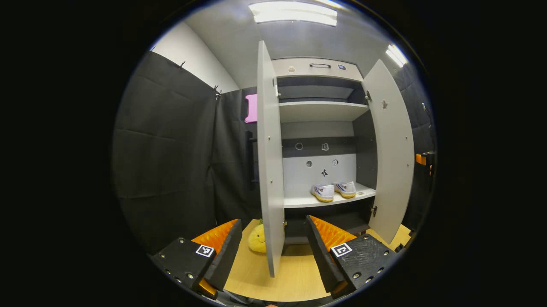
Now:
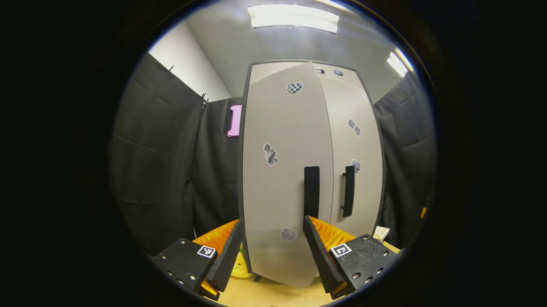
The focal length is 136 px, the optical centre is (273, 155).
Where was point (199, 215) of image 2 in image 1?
[221, 199]
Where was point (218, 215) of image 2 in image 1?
[239, 197]
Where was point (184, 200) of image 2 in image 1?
[206, 185]
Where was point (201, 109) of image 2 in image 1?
[215, 100]
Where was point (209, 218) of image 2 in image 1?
[231, 202]
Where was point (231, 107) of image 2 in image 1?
[246, 96]
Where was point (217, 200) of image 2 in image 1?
[239, 183]
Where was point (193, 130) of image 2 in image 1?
[210, 119]
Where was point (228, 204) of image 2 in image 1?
[250, 185]
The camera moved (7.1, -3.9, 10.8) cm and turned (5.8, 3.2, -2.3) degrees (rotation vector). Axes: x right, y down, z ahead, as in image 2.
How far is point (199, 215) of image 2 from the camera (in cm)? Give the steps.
Same point in image 1: (221, 199)
Lens distortion: too large to triangulate
Depth ≈ 93.6 cm
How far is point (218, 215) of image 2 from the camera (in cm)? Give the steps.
Same point in image 1: (239, 197)
Lens distortion: too large to triangulate
Depth ≈ 92.9 cm
